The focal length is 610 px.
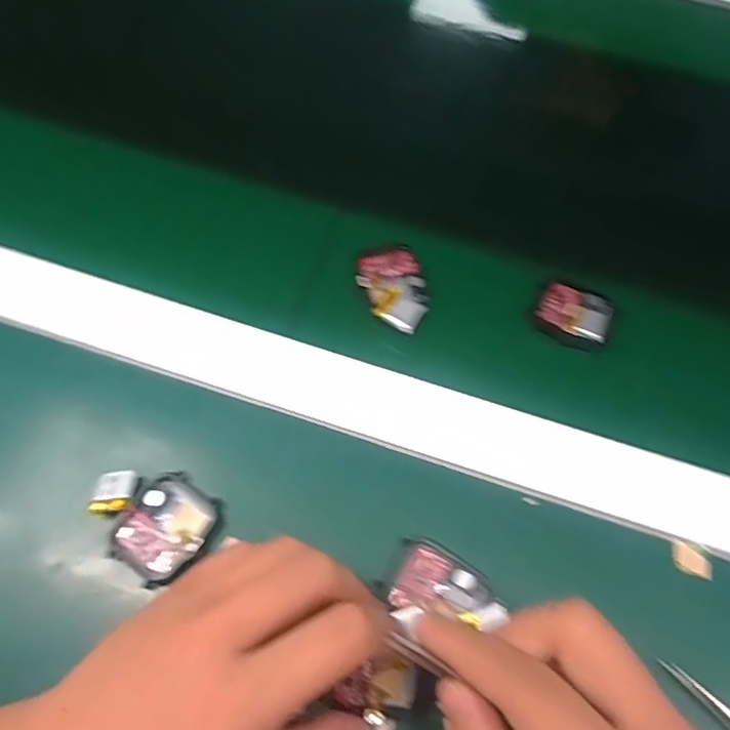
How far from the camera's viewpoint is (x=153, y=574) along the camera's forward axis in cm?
27.4

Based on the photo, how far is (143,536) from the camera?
0.28 meters

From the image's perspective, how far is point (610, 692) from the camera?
0.19 meters

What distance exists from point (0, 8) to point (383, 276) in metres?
1.24

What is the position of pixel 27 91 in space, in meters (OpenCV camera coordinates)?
(-0.705, -0.570, 1.276)

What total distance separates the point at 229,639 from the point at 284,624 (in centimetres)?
1.9

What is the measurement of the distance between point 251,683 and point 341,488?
0.36m

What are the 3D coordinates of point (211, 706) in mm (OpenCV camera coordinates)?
(-50, 111, 198)

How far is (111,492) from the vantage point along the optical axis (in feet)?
0.94

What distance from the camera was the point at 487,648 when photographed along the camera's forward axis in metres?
0.20

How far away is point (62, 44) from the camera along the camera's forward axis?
1.22 meters

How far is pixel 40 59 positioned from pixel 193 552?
4.325 feet

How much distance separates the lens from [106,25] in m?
1.17

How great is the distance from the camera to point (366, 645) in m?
0.21

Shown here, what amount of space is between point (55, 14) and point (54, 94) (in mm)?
151

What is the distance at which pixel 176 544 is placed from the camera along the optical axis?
0.923ft

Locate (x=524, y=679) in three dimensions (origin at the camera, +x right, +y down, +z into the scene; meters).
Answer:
(0.050, 0.099, 0.193)

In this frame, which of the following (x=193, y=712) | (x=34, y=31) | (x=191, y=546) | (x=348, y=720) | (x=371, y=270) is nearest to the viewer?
(x=193, y=712)

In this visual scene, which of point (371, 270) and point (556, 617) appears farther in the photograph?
point (371, 270)

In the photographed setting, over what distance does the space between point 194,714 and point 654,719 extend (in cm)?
14.4

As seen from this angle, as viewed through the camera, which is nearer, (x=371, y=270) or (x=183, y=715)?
(x=183, y=715)

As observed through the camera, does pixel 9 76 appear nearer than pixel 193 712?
No

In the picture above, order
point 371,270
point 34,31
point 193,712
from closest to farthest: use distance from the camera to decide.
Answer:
point 193,712 → point 371,270 → point 34,31
